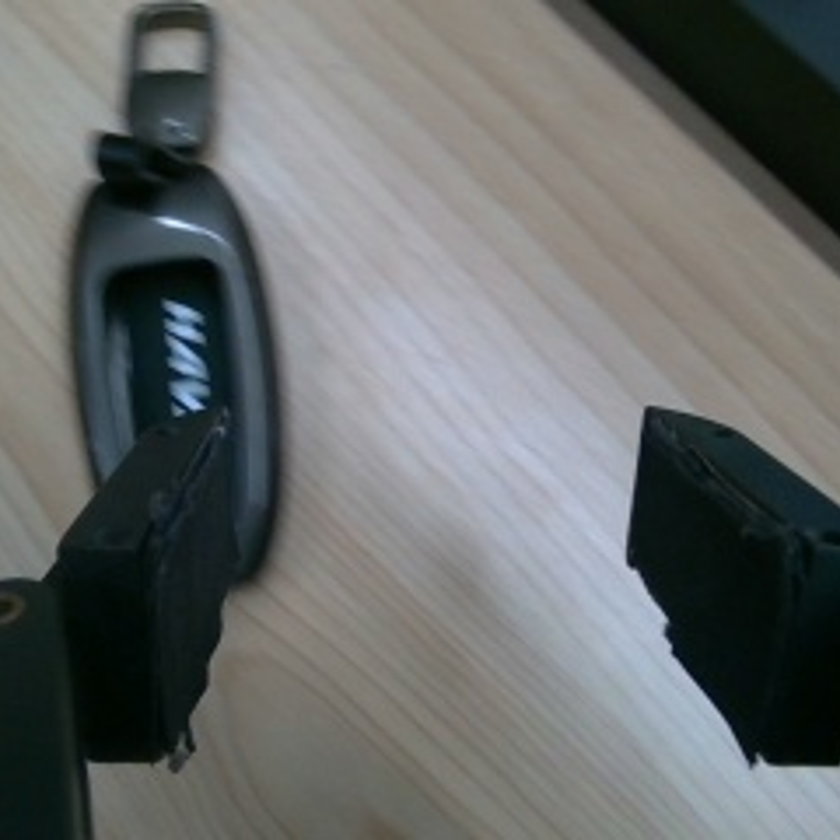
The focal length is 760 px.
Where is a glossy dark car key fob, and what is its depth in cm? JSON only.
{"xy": [173, 348], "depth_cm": 15.3}
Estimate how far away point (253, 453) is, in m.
0.15
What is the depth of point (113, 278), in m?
0.15
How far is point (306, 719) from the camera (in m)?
0.15
